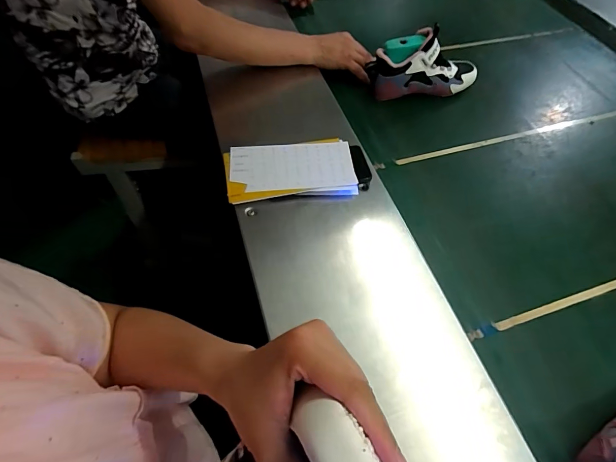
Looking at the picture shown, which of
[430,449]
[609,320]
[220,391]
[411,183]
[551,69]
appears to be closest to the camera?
[220,391]

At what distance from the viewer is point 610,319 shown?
0.47 m

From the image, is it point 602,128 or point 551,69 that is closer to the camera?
point 602,128

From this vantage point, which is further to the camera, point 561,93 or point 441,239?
point 561,93

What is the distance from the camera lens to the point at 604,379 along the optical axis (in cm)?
43.6

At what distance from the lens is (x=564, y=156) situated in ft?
2.12

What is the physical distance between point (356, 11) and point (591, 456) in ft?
3.67

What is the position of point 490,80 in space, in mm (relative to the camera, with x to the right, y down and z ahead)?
(404, -334, 757)

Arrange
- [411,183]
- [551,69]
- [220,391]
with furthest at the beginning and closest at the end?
[551,69]
[411,183]
[220,391]

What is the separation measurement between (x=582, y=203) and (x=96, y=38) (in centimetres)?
95.9

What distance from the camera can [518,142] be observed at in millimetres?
663

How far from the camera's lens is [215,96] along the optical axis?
751 millimetres

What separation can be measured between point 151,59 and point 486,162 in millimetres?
767

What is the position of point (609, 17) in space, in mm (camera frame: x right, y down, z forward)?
(811, -576, 904)

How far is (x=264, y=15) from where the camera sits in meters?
0.91

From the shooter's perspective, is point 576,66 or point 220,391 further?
point 576,66

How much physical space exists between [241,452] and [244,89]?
663 mm

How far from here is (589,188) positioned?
1.963 feet

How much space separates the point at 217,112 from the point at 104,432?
62.5 centimetres

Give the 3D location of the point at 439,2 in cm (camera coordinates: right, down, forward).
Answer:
(39.2, -68.4, 101.9)

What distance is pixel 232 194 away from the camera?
52.9 centimetres

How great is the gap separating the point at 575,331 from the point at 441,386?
0.22 m

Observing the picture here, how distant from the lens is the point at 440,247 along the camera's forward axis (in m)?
0.54
